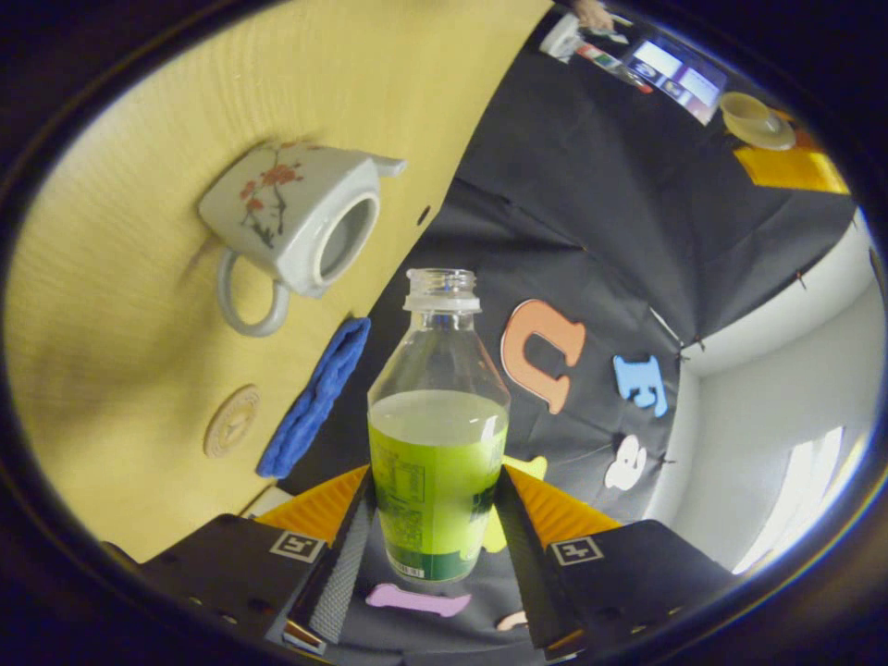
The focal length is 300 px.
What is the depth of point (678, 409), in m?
1.185
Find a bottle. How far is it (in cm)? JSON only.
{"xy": [437, 399], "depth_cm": 11.2}
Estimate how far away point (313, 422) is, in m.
0.434
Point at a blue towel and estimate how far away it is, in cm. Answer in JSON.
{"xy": [302, 422], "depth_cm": 41.1}
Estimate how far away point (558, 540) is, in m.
0.073
